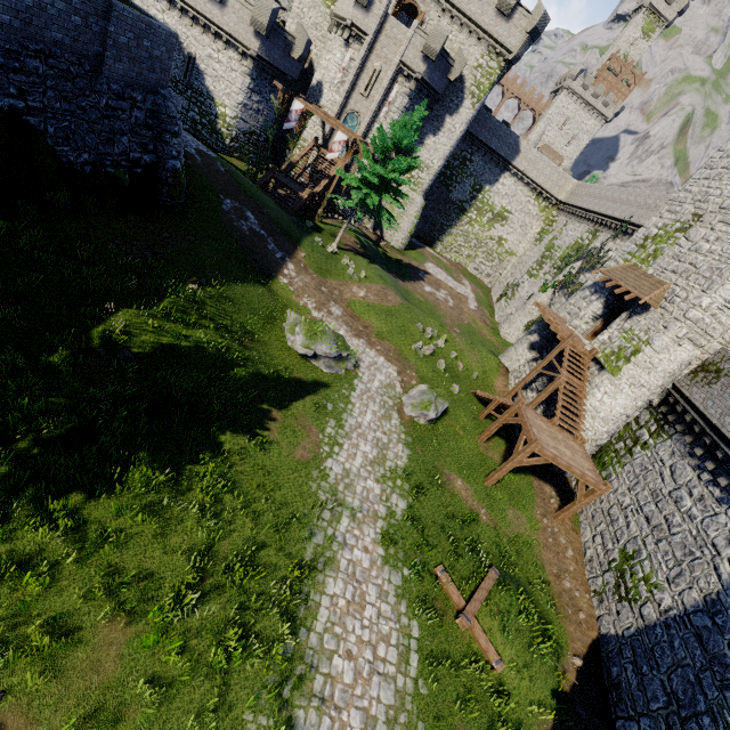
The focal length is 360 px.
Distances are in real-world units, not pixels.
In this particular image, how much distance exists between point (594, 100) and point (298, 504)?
88.4m

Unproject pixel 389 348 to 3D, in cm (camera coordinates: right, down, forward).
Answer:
(151, -102, 2247)

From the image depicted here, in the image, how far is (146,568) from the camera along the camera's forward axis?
7.95 metres

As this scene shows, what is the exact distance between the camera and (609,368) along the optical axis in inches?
765

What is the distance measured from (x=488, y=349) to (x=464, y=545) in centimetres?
1937

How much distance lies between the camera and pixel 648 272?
20828 millimetres

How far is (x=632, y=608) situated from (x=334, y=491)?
11318 mm

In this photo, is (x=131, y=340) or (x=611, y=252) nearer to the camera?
(x=131, y=340)

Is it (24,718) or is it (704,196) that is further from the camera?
(704,196)

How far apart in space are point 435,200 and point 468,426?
37.0 metres

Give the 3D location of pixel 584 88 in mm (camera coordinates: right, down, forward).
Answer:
(39666, -49968, 65938)

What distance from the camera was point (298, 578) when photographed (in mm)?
9508

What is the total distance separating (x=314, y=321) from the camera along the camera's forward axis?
19.2 m

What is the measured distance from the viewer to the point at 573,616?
44.6 feet

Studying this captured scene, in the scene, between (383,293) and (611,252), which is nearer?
(383,293)

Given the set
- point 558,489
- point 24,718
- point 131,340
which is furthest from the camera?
point 558,489

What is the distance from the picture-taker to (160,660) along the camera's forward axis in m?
7.01

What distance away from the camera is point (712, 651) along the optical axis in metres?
10.1

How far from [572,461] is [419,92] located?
34224 mm

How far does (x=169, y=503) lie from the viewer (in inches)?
361

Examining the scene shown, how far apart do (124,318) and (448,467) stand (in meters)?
13.9

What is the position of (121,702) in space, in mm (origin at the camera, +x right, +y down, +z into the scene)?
(-4251, 5883, 6371)

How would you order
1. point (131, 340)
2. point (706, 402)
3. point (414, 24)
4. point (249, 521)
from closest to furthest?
point (249, 521) < point (131, 340) < point (706, 402) < point (414, 24)
